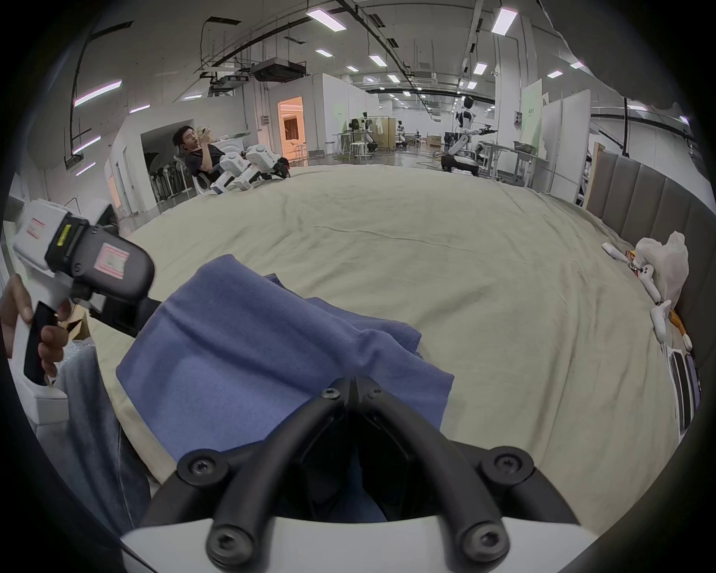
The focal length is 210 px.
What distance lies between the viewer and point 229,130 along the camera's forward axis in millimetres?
4867

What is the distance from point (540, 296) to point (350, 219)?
0.32 m

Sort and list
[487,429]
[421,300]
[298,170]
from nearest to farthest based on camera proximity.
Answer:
[487,429]
[421,300]
[298,170]

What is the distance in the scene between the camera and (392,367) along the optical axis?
0.423 feet

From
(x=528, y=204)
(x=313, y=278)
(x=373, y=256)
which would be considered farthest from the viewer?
(x=528, y=204)

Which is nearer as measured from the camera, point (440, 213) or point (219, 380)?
point (219, 380)

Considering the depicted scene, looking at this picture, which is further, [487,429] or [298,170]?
[298,170]

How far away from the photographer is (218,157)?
1.32 m

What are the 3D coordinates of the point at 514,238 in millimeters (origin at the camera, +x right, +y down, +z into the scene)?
(284, -88, 311)

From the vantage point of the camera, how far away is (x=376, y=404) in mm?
73

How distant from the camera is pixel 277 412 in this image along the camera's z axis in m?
0.12

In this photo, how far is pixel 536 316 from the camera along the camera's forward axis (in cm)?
17.5

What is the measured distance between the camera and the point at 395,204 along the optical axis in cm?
42.2

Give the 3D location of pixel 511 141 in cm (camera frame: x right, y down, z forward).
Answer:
(368.3, -350.5, 342.7)

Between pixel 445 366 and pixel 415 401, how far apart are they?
43mm

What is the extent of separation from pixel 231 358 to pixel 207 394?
0.03 metres

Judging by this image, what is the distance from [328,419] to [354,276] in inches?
7.01

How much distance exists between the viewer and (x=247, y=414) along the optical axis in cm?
11.2

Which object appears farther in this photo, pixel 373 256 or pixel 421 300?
pixel 373 256

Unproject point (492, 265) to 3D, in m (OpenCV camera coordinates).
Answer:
(0.180, -0.029, 0.247)

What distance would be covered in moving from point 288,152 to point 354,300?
7.88 m

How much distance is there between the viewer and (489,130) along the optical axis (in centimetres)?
252.1

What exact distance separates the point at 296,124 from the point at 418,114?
401.2 cm
